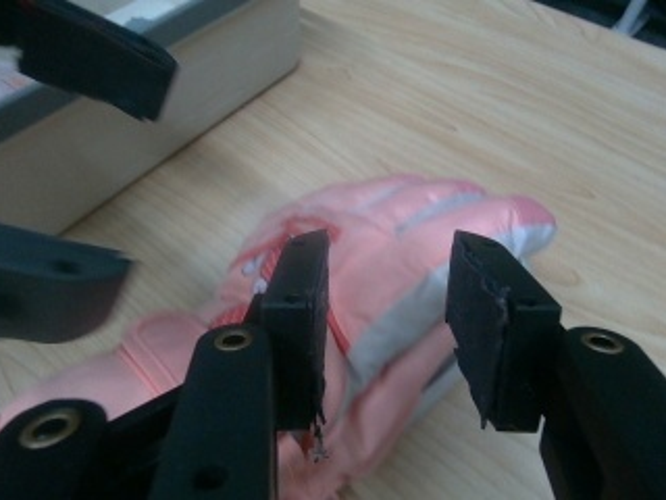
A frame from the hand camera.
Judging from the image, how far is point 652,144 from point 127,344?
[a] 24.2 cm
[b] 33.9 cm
b
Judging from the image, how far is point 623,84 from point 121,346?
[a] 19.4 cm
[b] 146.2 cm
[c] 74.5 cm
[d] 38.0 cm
d
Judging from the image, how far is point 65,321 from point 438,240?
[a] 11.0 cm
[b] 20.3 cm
a
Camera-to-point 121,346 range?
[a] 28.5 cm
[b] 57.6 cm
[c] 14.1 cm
c
